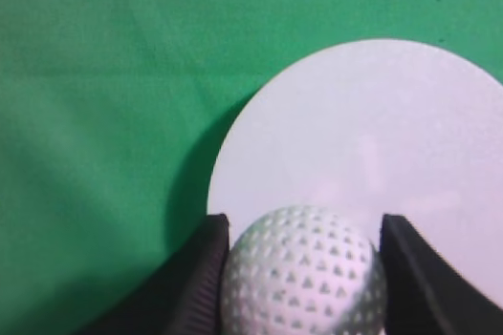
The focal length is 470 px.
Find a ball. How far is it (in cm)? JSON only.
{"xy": [304, 290], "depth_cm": 9.5}
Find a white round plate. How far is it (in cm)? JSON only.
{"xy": [372, 128], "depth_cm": 16.7}
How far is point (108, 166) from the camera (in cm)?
18.9
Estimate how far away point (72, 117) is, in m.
0.19
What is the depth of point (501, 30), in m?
0.17
